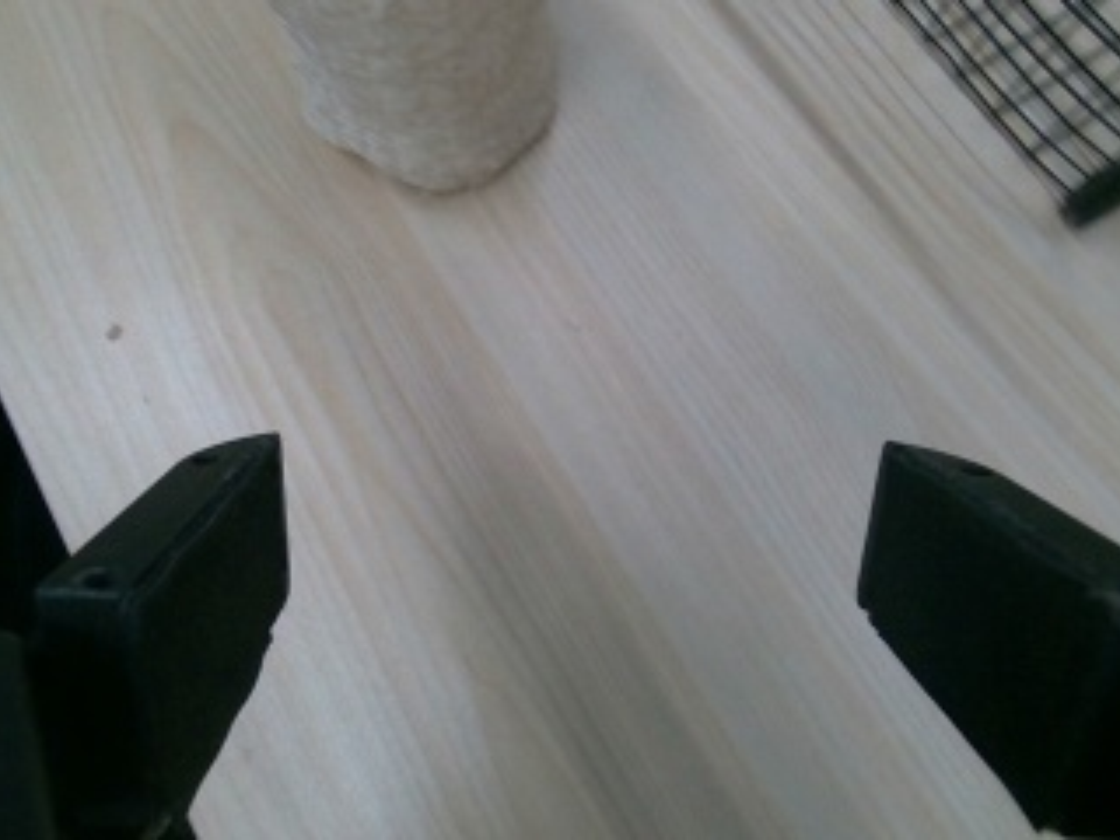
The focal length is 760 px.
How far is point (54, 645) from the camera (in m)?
0.063
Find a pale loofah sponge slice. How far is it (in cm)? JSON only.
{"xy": [425, 71], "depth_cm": 14.7}
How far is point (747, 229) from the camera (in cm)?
18.4
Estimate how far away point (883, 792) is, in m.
0.156
